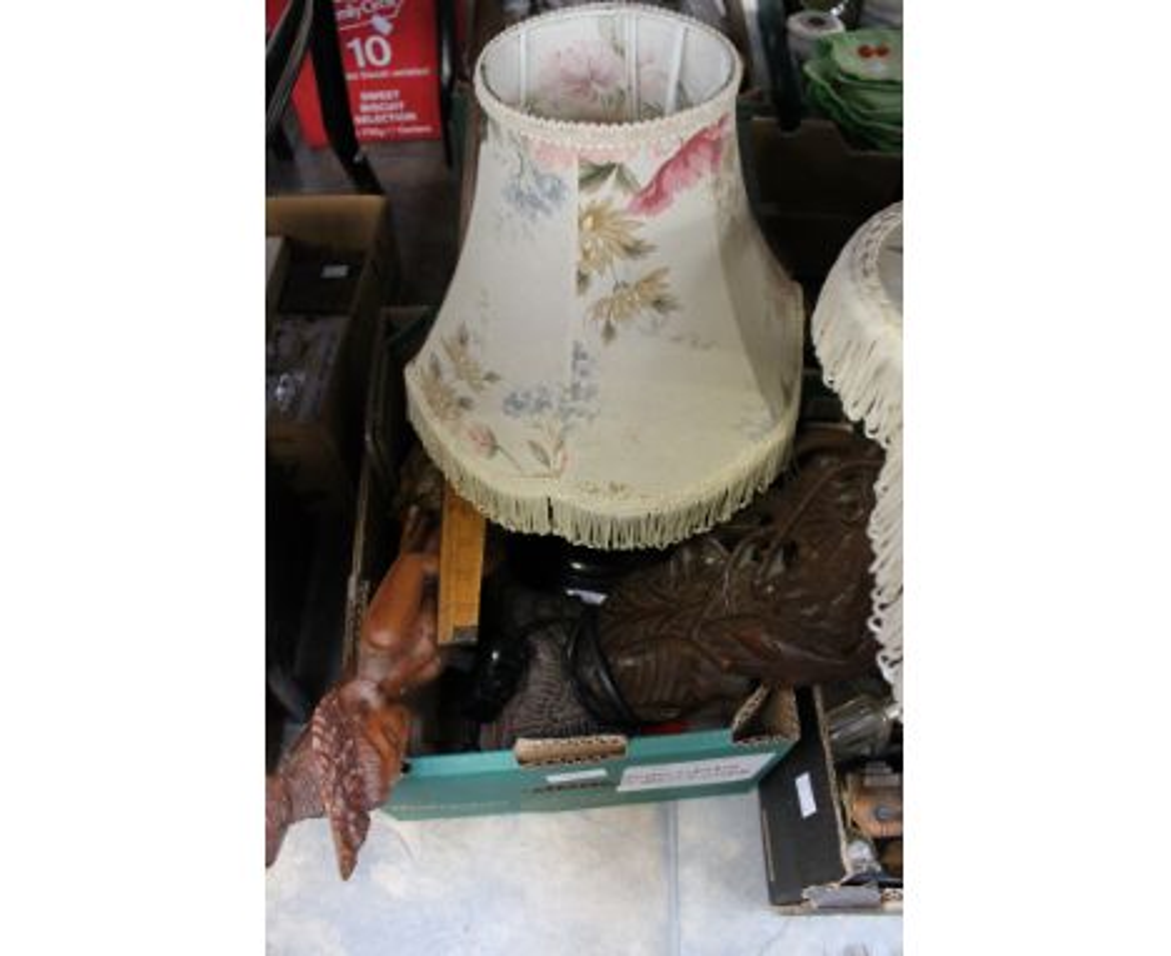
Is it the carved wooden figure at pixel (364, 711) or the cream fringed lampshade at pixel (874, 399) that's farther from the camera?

carved wooden figure

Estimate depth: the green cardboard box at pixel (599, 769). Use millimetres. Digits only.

1229

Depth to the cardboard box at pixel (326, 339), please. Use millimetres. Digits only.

1465

